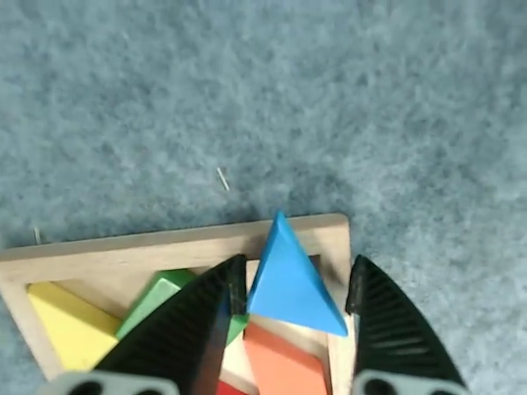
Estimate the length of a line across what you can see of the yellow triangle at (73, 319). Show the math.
Actual size ≈ 1.9 cm
Edge pixels: (47, 333), (97, 308)
Size in the image = √((97 − 47)² + (333 − 308)²) = 56 px
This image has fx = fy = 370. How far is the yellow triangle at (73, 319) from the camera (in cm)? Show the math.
Depth = focal length × actual size ÷ size in the image = 370 × 1.9 ÷ 56 = 12.6 cm
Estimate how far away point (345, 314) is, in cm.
12.8
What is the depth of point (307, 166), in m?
0.113
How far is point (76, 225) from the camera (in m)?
0.125
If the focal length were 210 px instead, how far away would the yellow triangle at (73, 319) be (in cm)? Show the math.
Depth = focal length × actual size ÷ size in the image = 210 × 1.9 ÷ 56 = 7.1 cm
